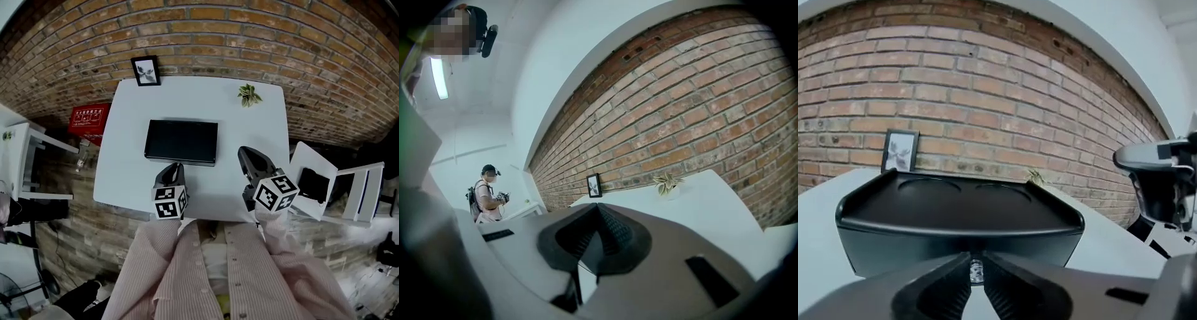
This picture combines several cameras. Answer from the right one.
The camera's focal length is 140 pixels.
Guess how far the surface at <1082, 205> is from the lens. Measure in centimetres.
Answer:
42.8
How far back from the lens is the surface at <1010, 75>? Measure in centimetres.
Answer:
48.9
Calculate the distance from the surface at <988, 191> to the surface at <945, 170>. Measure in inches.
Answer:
12.8
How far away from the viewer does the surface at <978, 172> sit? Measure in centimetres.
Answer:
51.1
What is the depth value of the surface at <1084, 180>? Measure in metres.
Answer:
0.692
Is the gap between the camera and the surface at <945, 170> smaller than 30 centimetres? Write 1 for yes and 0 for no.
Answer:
0
